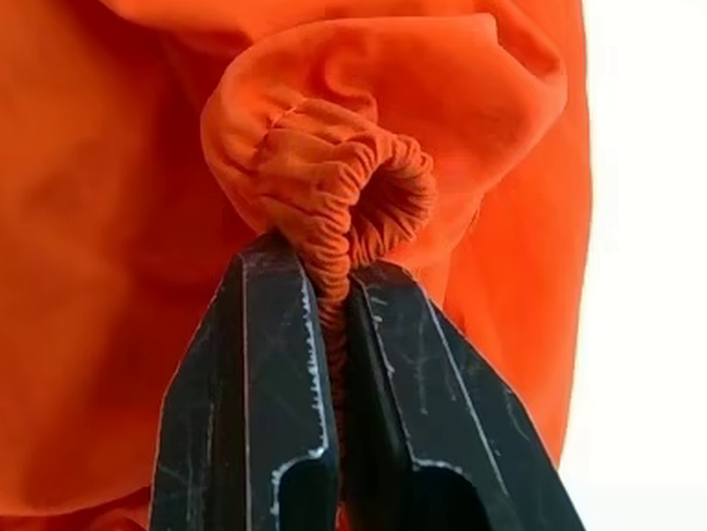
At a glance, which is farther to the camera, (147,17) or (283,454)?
(147,17)

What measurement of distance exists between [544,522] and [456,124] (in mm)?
57

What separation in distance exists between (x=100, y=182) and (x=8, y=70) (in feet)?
0.07

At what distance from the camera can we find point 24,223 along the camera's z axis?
9.7cm

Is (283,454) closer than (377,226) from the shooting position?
Yes

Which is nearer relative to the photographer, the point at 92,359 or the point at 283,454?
the point at 283,454

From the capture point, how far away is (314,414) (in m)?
0.06

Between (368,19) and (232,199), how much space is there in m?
0.03

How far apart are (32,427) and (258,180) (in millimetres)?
49

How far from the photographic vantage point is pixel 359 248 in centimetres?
8.7

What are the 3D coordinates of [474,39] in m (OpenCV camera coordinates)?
(0.016, -0.031, 0.101)

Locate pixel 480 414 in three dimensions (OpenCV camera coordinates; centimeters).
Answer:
(1.1, 1.3, 6.7)

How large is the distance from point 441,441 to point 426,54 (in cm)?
5.5

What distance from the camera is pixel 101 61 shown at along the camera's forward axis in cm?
10.0

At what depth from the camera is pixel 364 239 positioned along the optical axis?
0.09 metres

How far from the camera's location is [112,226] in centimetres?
10.1

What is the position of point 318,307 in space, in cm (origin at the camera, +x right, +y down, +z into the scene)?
(-0.4, 0.4, 7.9)

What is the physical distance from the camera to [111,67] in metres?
0.10

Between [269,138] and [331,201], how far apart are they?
0.01 metres

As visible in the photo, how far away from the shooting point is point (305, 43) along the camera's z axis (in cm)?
9.3

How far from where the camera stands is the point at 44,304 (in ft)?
0.32
